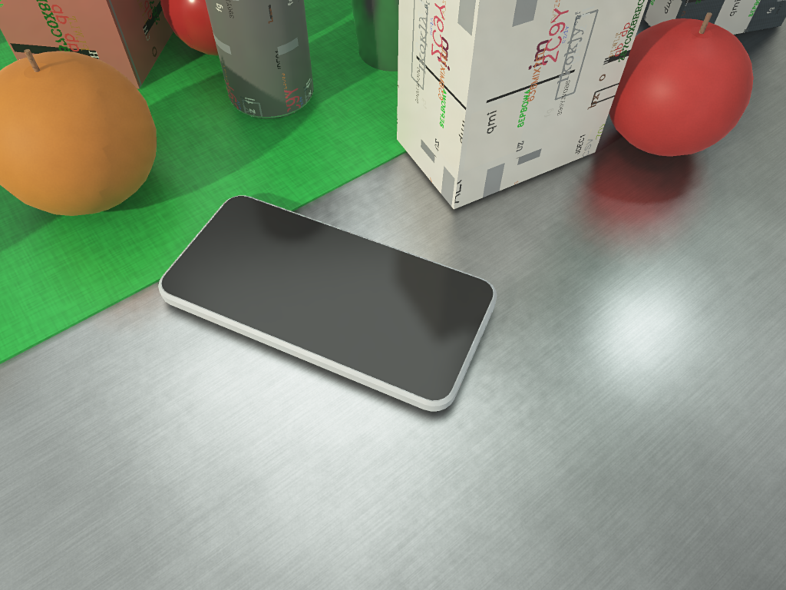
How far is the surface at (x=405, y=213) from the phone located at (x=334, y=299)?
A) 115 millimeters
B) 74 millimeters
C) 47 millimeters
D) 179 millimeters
B

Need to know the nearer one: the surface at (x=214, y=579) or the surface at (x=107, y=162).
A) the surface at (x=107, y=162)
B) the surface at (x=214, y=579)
B

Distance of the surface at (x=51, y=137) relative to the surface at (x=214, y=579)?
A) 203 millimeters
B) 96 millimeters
A

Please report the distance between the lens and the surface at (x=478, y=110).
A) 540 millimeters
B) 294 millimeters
B

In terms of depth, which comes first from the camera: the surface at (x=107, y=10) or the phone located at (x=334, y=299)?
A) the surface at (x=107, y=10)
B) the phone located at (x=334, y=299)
B

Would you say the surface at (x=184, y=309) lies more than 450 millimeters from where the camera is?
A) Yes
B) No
B

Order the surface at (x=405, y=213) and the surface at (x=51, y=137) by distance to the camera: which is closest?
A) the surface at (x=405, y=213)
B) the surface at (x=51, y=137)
B

